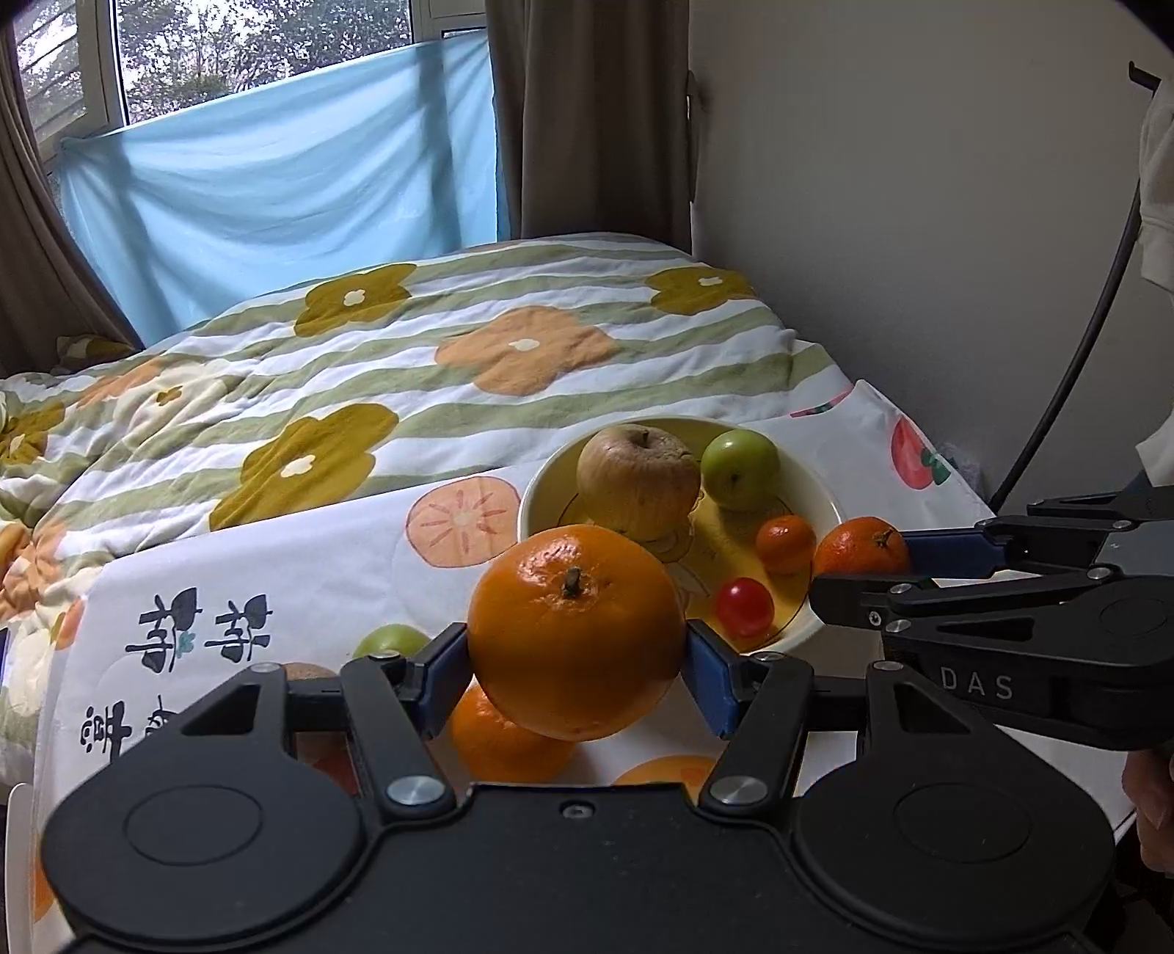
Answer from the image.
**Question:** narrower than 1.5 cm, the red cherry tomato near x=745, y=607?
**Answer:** No.

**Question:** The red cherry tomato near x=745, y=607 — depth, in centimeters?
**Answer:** The depth is 27.9 cm.

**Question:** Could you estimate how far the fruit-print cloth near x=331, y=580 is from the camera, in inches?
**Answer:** 13.2 in, roughly.

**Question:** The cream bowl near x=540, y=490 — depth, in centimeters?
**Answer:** Approximately 34.3 cm.

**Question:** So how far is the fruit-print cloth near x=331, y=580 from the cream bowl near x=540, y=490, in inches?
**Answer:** I'd say 6.0 in.

